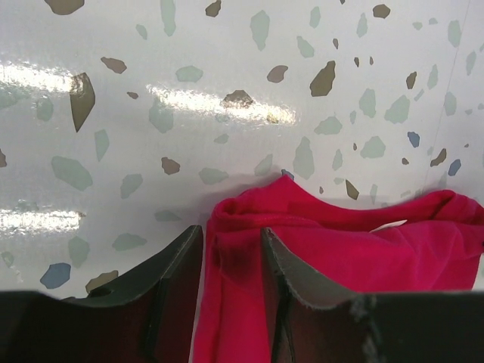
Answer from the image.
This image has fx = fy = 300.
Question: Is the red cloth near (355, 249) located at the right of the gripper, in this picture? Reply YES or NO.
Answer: YES

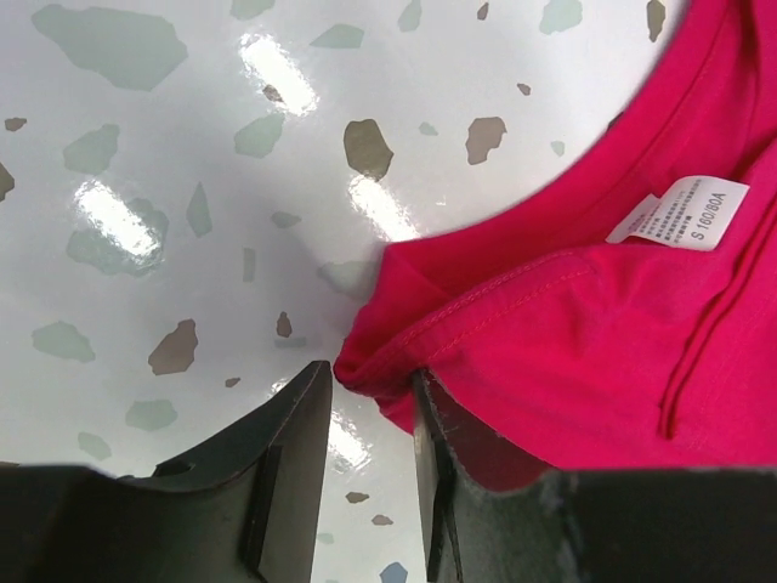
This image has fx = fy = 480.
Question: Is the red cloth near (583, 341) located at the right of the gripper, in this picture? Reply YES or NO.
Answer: YES

